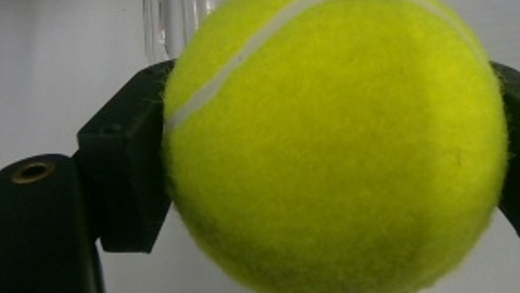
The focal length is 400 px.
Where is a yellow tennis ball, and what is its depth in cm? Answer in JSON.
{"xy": [335, 143], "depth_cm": 6.5}
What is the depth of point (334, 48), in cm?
6.8
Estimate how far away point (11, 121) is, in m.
0.22
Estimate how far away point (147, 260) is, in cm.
19.6
